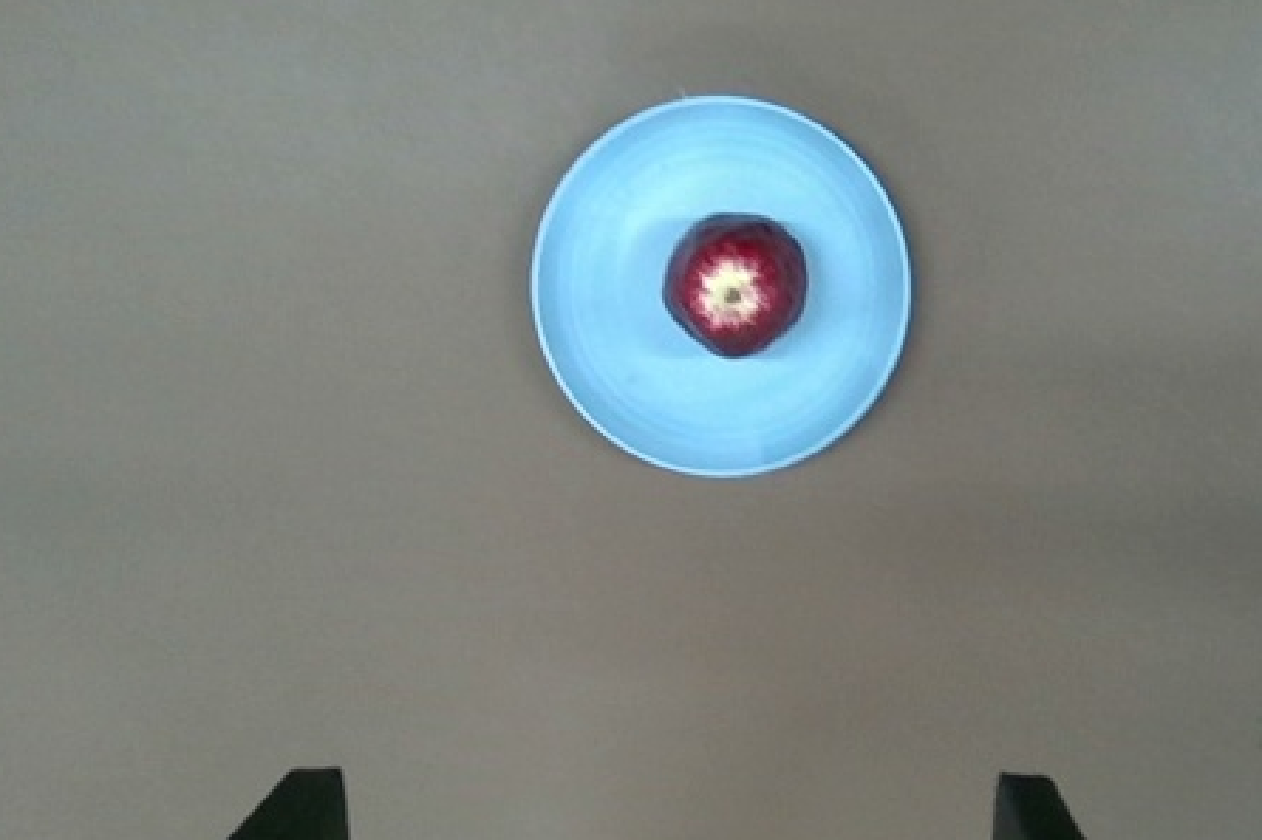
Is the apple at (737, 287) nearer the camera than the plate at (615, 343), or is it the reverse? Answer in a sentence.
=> Checking the apple at (737, 287) against the plate at (615, 343), the one with less depth is the apple.
